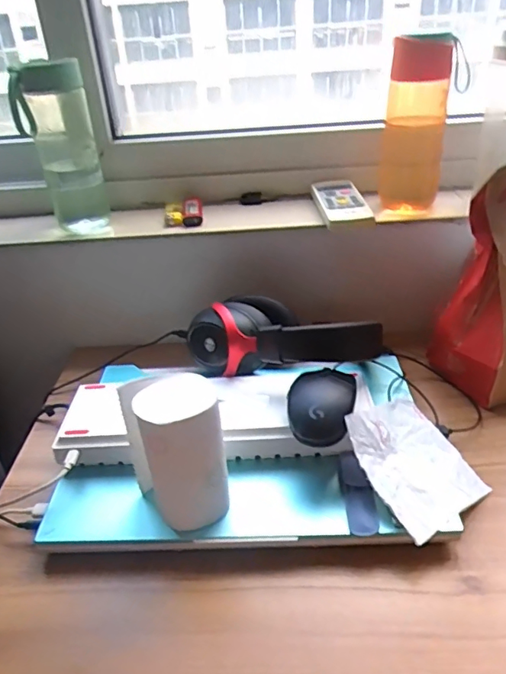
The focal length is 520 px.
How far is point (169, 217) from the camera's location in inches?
26.00

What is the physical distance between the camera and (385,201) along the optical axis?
66.5 cm

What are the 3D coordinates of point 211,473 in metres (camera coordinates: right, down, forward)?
(-0.033, 0.109, 0.409)

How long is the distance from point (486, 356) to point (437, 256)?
15.5cm

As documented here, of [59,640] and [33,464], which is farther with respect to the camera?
[33,464]

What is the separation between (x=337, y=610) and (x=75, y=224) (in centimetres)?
54.7

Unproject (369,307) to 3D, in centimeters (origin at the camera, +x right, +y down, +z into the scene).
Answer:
(15.6, -3.9, 69.7)

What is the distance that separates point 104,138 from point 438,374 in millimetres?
525

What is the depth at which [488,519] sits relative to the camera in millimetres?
451

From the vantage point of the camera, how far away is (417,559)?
0.423m

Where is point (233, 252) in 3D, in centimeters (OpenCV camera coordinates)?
(-2.6, -11.0, 67.6)

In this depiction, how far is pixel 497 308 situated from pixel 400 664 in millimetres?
348

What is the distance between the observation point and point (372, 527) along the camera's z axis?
0.421 meters

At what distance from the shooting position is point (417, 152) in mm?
622

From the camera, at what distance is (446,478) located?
18.14 inches

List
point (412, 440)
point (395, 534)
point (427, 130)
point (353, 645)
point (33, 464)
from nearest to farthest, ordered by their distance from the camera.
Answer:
point (353, 645) → point (395, 534) → point (412, 440) → point (33, 464) → point (427, 130)

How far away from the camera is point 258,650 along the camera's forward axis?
372 millimetres

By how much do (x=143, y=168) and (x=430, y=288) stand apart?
1.397ft

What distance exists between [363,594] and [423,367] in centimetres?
31.5

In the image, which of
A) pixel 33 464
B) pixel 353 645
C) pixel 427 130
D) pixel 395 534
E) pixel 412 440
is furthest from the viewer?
pixel 427 130

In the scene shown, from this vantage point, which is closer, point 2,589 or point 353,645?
point 353,645

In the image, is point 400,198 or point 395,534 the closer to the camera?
point 395,534

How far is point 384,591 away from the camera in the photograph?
406 mm
